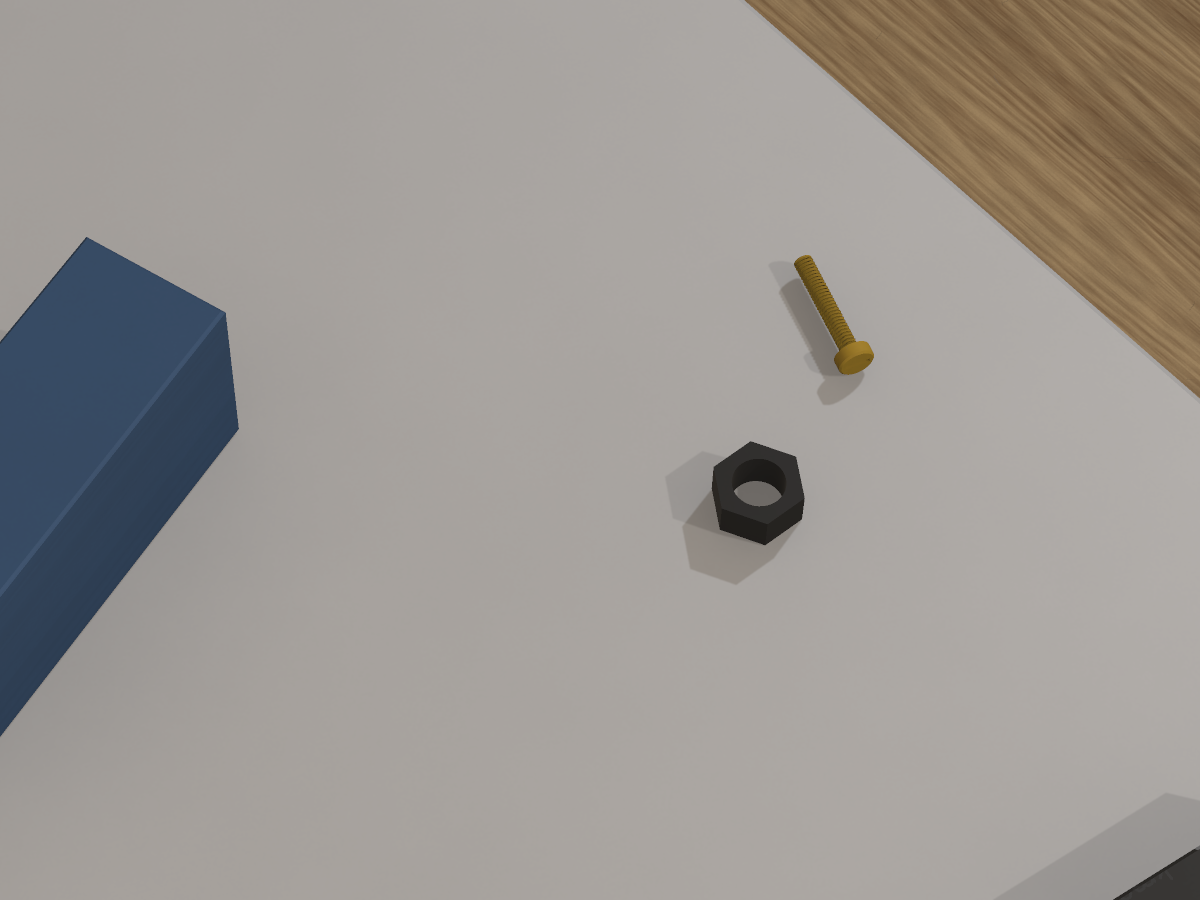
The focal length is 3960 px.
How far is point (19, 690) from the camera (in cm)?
73.0
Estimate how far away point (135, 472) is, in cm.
72.9
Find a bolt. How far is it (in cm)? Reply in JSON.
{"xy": [834, 320], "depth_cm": 77.7}
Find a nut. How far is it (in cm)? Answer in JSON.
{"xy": [762, 470], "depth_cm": 76.1}
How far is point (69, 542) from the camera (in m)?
0.717
